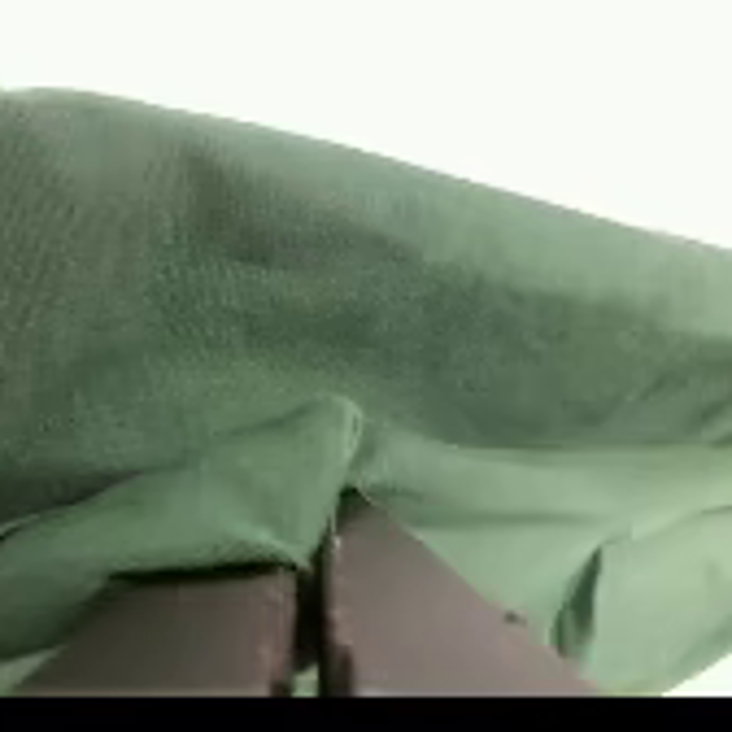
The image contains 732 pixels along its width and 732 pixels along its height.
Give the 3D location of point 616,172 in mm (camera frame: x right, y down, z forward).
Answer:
(70, -55, 297)

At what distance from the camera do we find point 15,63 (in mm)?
178

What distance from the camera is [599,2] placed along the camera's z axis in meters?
0.27

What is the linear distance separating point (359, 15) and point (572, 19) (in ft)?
0.23

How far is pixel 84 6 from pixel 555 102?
0.438ft

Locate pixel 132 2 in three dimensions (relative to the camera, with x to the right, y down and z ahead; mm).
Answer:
(-43, -67, 189)

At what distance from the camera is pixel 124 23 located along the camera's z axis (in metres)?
0.19

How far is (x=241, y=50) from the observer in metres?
0.21

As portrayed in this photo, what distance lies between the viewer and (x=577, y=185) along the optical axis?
289 millimetres

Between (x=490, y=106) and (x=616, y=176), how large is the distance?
5.8 cm

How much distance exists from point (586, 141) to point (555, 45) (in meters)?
0.03

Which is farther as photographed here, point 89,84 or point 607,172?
point 607,172

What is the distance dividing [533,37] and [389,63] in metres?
0.05

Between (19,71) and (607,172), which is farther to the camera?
(607,172)

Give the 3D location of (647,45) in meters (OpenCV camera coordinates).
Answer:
(0.076, -0.087, 0.287)

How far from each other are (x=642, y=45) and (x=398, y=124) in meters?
0.09

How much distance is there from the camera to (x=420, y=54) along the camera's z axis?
0.24 m

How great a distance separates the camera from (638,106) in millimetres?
293

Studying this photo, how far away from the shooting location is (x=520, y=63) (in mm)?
260

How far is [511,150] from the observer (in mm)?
268
